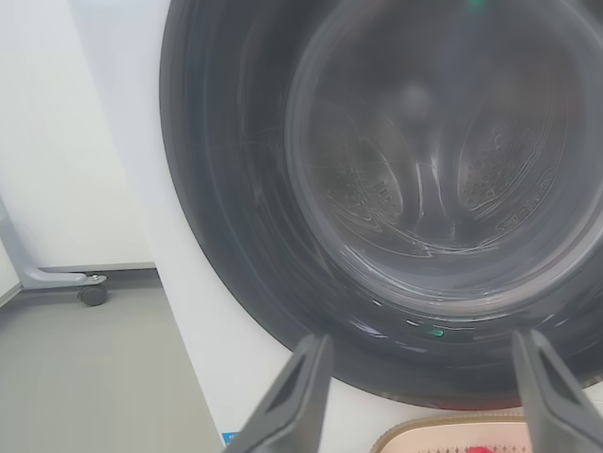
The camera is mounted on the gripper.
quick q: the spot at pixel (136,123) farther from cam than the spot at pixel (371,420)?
No

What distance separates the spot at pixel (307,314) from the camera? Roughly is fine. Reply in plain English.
The spot at pixel (307,314) has a depth from the camera of 47 centimeters.

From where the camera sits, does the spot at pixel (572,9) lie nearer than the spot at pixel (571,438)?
No

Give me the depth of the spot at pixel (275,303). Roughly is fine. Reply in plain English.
By my estimate, the spot at pixel (275,303) is 47 centimeters from the camera.

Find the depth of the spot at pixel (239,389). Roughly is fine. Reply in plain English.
The spot at pixel (239,389) lies at roughly 60 centimeters from the camera.

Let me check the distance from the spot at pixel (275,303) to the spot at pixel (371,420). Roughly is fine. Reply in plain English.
Straight-line distance, the spot at pixel (275,303) to the spot at pixel (371,420): 21 centimeters.

